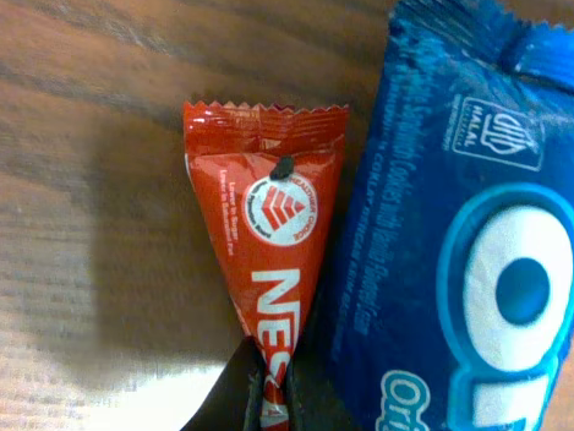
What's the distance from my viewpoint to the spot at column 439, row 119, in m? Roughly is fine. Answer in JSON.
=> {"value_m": 0.07}
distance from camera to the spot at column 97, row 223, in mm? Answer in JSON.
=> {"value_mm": 85}
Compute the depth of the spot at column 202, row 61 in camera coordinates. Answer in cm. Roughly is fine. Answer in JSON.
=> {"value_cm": 8}
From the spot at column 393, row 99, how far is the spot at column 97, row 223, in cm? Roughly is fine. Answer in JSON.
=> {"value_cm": 7}
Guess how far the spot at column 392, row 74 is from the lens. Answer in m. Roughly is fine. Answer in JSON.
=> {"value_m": 0.08}
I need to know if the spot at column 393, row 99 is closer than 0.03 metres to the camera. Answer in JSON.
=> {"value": false}
